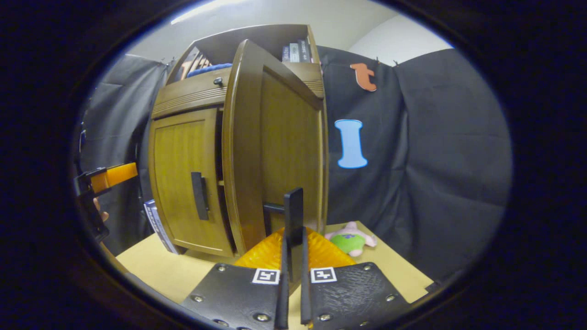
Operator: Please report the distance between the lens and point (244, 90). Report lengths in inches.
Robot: I'd estimate 5.7 inches.
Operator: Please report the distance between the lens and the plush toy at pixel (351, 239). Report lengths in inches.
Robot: I'd estimate 18.5 inches.
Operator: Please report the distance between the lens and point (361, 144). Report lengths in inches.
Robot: I'd estimate 30.1 inches.
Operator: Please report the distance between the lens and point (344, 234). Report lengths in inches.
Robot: I'd estimate 20.1 inches.
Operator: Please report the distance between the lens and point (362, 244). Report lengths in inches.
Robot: I'd estimate 17.8 inches.
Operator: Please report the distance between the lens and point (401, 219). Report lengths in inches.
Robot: I'd estimate 31.4 inches.
